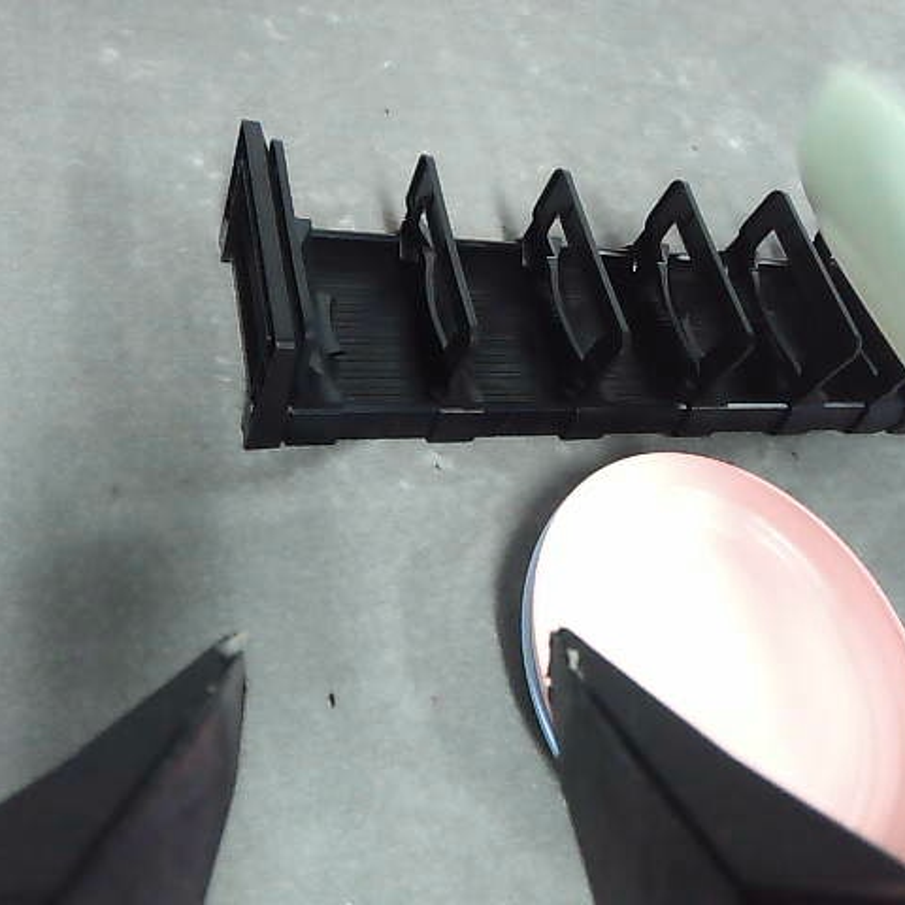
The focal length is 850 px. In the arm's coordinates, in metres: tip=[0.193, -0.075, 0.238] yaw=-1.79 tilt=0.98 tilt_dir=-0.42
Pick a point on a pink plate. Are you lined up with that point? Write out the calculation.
Pink plate: at (700, 579)
Spot straight below the gripper: (227, 878)
Offset right in the image: about 0.213 m
Offset up in the image: about 0.135 m
Image right, in the arm's axes = (cos(yaw), sin(yaw)) = (cos(-1.79), sin(-1.79)) = (-0.217, -0.976)
Image up, in the arm's axes = (-sin(yaw), cos(yaw)) = (0.976, -0.217)
Move = offset right * image right + offset up * image up = 0.213 * (-0.217, -0.976) + 0.135 * (0.976, -0.217) = (0.086, -0.237) m
Target = tip + move = (0.193, -0.075) + (0.086, -0.237) = (0.279, -0.312) m
Length of the move = sqrt(0.086^2 + (-0.237)^2) = 0.252 m
Lined up (within 0.02 m)? 0.252 >= 0.02, so no
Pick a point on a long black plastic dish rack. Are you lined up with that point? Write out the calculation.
Long black plastic dish rack: at (419, 330)
Spot straight below the gripper: (227, 878)
Offset right in the image: about 0.067 m
Offset up in the image: about 0.246 m
Image right, in the arm's axes = (cos(yaw), sin(yaw)) = (cos(-1.79), sin(-1.79)) = (-0.217, -0.976)
Image up, in the arm's axes = (-sin(yaw), cos(yaw)) = (0.976, -0.217)
Move = offset right * image right + offset up * image up = 0.067 * (-0.217, -0.976) + 0.246 * (0.976, -0.217) = (0.226, -0.119) m
Target = tip + move = (0.193, -0.075) + (0.226, -0.119) = (0.419, -0.194) m
Length of the move = sqrt(0.226^2 + (-0.119)^2) = 0.255 m
Lined up (within 0.02 m)? 0.255 >= 0.02, so no
